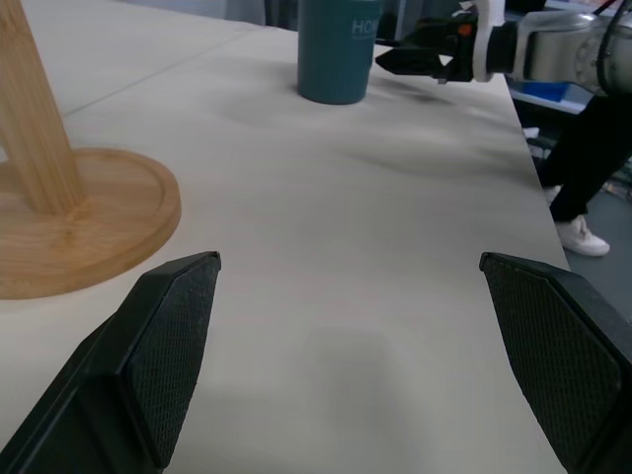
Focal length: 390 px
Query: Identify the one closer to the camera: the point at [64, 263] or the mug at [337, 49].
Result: The point at [64, 263]
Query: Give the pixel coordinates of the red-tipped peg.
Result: Can't see any red-tipped peg
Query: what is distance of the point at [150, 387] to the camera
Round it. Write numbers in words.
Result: Six centimetres
